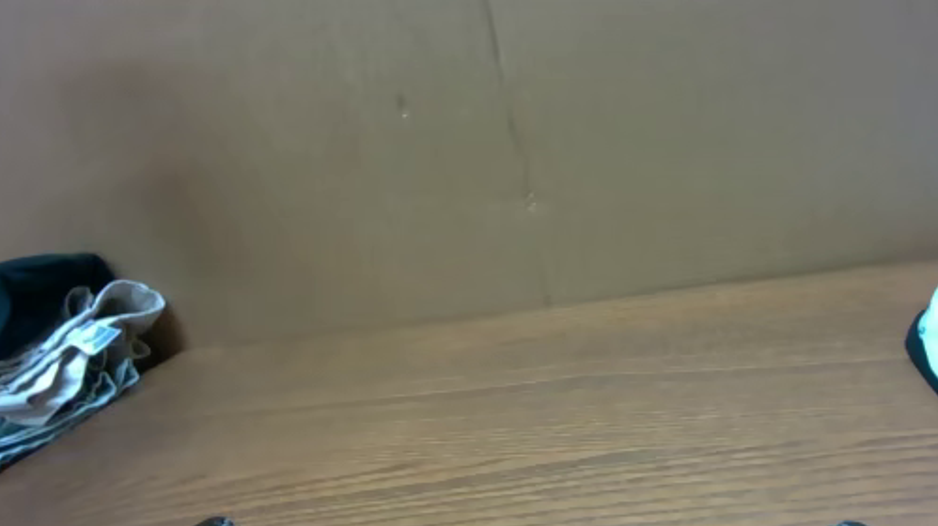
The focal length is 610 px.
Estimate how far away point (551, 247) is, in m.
0.615
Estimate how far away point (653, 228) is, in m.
0.589
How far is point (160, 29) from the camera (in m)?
0.562
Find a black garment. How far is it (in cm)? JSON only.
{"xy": [2, 314], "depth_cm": 60.4}
